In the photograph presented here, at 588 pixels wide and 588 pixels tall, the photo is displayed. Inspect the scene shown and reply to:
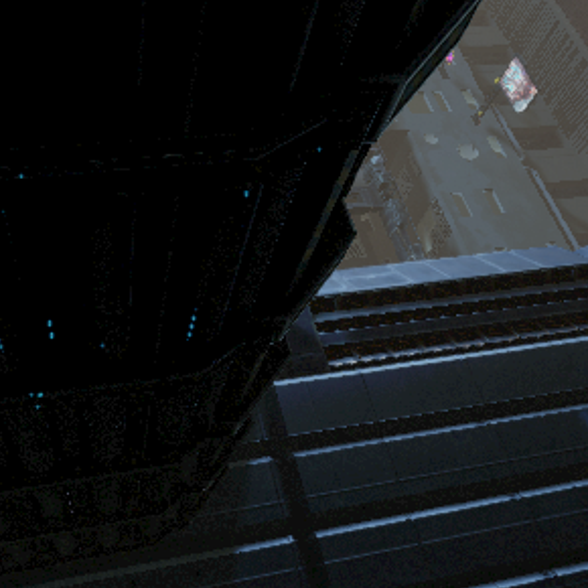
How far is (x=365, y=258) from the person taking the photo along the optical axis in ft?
92.7

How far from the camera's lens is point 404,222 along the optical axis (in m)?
24.8

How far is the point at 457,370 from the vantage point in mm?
9003

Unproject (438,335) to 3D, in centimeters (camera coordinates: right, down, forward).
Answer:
(206, 67, 1009)

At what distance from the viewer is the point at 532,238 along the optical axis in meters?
28.9

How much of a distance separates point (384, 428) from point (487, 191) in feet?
77.0

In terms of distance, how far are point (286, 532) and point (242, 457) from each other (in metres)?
1.01

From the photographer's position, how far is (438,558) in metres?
7.54

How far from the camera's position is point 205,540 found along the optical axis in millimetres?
7012

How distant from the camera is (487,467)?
8.33m

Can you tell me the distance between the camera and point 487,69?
37.0m

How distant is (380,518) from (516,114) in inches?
1242

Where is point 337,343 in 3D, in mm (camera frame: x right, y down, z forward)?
(542, 733, 9288)

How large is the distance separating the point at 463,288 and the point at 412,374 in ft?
7.26

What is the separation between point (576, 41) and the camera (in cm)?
3427

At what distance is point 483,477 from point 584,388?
2.13 metres

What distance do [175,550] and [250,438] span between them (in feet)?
5.13

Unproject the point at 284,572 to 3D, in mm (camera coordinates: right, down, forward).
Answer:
(-131, 3081, 6992)
